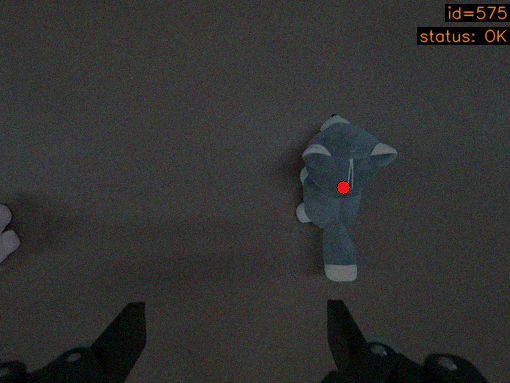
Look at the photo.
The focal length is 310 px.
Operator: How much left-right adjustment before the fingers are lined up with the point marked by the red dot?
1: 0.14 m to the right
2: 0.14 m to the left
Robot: 1
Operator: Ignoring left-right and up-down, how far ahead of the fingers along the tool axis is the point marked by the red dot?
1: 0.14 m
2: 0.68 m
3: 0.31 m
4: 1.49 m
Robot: 3
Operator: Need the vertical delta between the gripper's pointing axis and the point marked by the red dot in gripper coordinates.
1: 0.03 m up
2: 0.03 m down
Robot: 1
